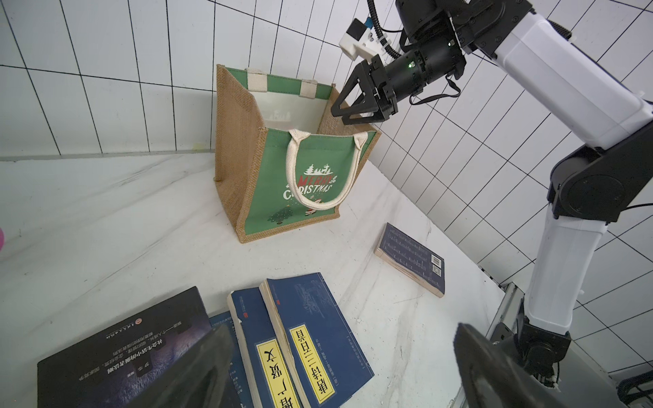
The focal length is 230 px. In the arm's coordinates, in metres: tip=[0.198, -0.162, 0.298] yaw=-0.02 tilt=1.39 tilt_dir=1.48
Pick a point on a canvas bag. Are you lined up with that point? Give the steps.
Canvas bag: at (317, 166)
Where the gripper would land if lowered vertically: below the picture
Offset right in the picture ≈ 0.006 m
Offset up in the picture ≈ 0.311 m
Picture right, in the arm's axes = (cos(yaw), sin(yaw)) = (cos(-0.02), sin(-0.02)) = (1.000, -0.020)
Picture up, in the arm's axes = (-sin(yaw), cos(yaw)) = (0.020, 1.000)
Move = offset right · picture right + offset up · picture up = 0.006 · (1.000, -0.020) + 0.311 · (0.020, 1.000) = (0.012, 0.311) m
New position = tip + move = (0.198, -0.162) + (0.012, 0.311) = (0.210, 0.149) m
Length of the move = √(0.012² + 0.311²) = 0.311 m
Lined up (within 0.02 m)? 0.311 ≥ 0.02, so no
